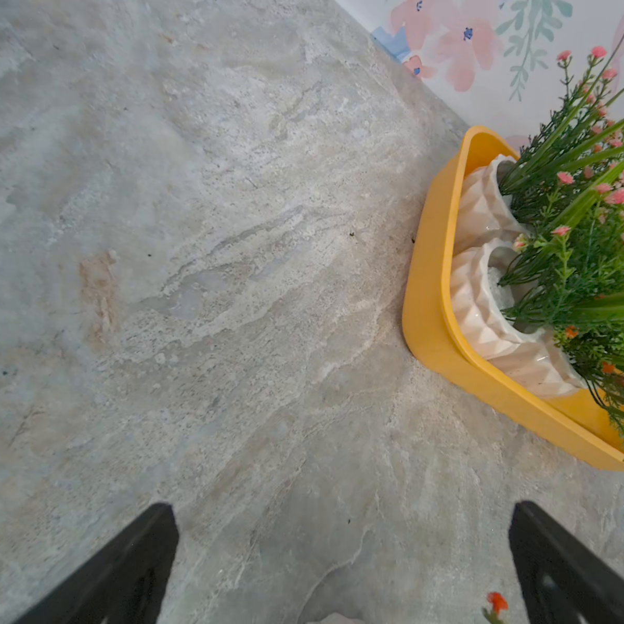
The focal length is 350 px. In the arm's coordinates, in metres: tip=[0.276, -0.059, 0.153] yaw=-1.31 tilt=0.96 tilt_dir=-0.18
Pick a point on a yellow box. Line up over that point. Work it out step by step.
Yellow box: at (568, 421)
Spot straight below the gripper: (223, 486)
Offset right in the picture ≈ 0.250 m
Offset up in the picture ≈ 0.041 m
Picture right, in the arm's axes = (cos(yaw), sin(yaw)) = (cos(-1.31), sin(-1.31)) = (0.258, -0.966)
Picture up, in the arm's axes = (-sin(yaw), cos(yaw)) = (0.966, 0.258)
Move = offset right × picture right + offset up × picture up = 0.250 × (0.258, -0.966) + 0.041 × (0.966, 0.258) = (0.104, -0.231) m
New position = tip + move = (0.276, -0.059) + (0.104, -0.231) = (0.380, -0.290) m
Length of the move = √(0.104² + (-0.231)²) = 0.253 m
Lined up before moving (within 0.02 m)? 0.253 ≥ 0.02, so no
